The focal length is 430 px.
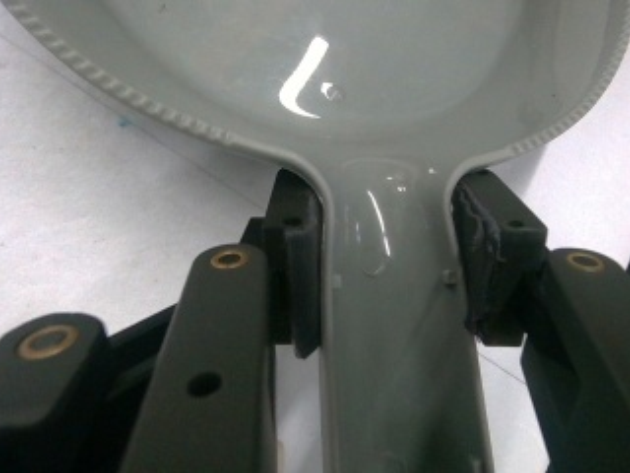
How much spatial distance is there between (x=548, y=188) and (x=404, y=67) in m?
0.07

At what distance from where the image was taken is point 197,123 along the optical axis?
3.40 inches

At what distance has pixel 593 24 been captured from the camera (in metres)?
0.11

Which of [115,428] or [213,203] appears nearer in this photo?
[115,428]

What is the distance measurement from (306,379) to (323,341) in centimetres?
3.3

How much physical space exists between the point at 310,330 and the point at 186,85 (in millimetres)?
66

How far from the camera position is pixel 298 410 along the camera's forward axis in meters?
0.11

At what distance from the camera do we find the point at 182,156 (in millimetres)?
120

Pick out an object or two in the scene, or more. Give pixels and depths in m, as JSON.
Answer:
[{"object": "grey dustpan", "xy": [400, 79], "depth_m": 0.119}]

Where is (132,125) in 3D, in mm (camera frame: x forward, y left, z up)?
(119, 48, 30)

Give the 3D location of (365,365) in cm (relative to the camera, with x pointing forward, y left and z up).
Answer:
(8.2, -1.0, -2.5)

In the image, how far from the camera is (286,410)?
0.371 feet

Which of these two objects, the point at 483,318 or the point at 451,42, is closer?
the point at 483,318

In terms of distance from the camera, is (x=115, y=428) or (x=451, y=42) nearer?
(x=115, y=428)

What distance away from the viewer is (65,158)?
115 mm

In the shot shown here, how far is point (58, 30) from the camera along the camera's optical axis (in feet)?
0.27

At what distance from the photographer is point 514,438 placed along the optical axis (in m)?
0.12

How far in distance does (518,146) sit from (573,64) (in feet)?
0.12
